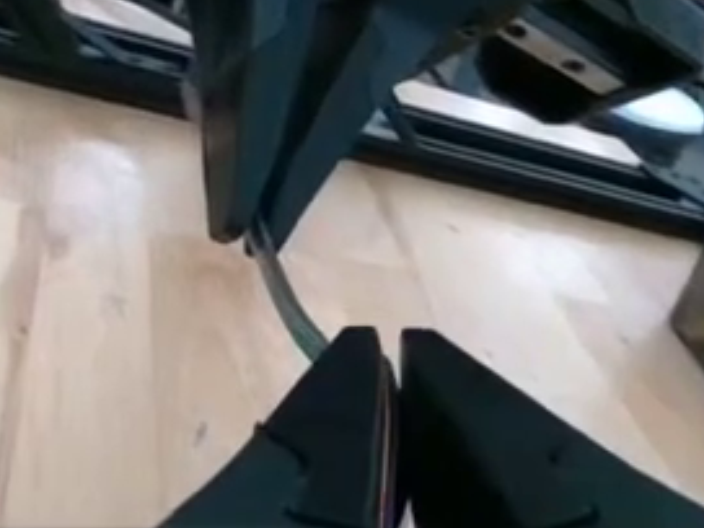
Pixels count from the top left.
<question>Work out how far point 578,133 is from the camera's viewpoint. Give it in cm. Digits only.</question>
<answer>75.9</answer>
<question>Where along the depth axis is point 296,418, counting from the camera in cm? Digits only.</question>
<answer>7.8</answer>
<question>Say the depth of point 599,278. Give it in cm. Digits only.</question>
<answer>53.4</answer>
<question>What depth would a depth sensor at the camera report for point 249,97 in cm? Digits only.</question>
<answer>16.3</answer>
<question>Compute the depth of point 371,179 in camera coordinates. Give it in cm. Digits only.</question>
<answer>52.8</answer>
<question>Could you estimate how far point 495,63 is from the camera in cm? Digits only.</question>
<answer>23.8</answer>
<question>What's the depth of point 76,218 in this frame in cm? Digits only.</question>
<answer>37.6</answer>
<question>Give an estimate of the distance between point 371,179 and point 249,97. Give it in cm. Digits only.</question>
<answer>36.7</answer>
